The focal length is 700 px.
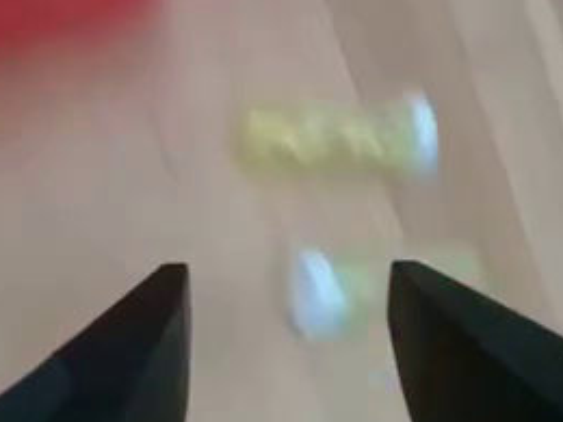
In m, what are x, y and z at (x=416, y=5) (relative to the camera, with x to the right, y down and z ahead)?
(0.052, -0.080, 0.269)

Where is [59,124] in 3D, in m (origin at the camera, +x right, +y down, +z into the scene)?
(-0.075, -0.029, 0.227)

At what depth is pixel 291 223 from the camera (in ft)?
0.806

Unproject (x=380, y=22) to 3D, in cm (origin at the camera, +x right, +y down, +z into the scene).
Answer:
(3.7, -7.2, 26.4)

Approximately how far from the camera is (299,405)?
0.240 m

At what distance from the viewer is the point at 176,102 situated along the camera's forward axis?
0.239 m

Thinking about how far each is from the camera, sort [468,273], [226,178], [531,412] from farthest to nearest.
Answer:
[468,273] → [226,178] → [531,412]

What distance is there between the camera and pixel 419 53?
0.267 m

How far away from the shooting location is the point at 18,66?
8.85 inches

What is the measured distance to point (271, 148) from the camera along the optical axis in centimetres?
24.5

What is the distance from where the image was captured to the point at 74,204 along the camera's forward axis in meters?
0.225

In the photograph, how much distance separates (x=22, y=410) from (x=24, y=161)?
176 millimetres

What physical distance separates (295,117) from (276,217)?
36 millimetres

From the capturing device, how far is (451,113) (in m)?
0.268

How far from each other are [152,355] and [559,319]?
8.92 inches

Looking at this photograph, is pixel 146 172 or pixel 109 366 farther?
pixel 146 172

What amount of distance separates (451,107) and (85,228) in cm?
14.3

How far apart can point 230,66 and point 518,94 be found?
11.5 cm

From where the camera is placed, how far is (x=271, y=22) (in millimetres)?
252

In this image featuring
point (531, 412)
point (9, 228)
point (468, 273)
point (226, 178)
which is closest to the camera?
point (531, 412)

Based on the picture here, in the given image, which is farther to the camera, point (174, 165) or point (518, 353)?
point (174, 165)

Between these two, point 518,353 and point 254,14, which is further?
point 254,14

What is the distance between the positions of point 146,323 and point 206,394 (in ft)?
0.515
